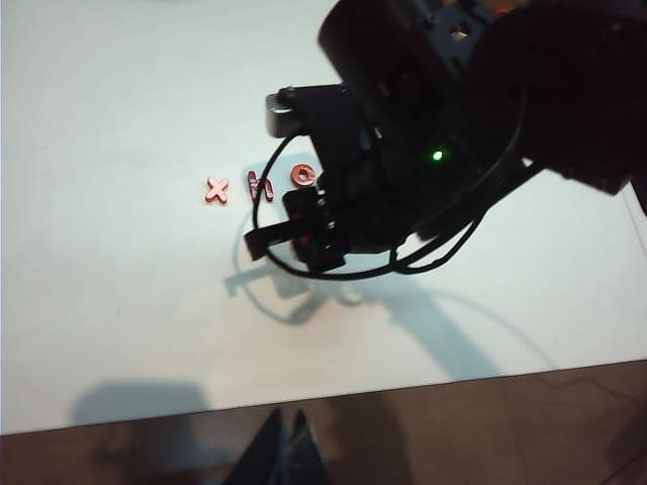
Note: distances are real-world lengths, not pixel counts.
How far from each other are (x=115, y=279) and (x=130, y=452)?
0.821 m

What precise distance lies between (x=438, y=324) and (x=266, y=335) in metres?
0.166

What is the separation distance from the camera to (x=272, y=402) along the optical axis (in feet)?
1.249

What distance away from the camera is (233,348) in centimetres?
38.7

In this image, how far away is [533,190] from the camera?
0.537 meters

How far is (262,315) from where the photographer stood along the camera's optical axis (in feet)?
1.322

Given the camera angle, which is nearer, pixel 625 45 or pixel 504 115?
pixel 625 45

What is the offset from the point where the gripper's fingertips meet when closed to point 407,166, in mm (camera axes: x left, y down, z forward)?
(-47, -77, 134)

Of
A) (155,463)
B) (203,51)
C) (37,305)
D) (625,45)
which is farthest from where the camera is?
(155,463)

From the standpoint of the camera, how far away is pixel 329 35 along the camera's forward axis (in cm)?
21.8

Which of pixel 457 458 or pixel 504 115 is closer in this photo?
pixel 504 115

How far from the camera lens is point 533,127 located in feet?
0.553

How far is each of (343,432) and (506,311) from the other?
798mm

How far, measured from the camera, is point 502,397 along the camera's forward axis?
1.275 m

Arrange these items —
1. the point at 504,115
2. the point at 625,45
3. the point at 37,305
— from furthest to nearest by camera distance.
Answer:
the point at 37,305
the point at 504,115
the point at 625,45

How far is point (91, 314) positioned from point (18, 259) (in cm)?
7.4

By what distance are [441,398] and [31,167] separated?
3.635 feet

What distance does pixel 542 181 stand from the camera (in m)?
0.546

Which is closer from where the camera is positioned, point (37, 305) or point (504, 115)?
point (504, 115)

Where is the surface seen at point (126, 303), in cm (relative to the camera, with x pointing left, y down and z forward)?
(16.9, 4.9, 37.9)

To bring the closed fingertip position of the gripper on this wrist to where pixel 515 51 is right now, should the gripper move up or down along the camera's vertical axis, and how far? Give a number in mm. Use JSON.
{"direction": "up", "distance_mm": 106}

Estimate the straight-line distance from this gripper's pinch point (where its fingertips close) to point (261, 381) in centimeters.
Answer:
30.3

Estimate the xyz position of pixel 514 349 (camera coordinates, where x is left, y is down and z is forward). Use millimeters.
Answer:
(-179, 104, 454)

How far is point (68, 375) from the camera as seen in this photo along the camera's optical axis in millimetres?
351

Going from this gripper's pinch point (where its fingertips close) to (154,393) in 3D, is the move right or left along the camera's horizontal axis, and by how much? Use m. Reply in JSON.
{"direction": "left", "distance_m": 0.130}

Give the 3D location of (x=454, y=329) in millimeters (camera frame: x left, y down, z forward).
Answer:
(-118, 83, 445)

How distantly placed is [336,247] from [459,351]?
20.7 cm
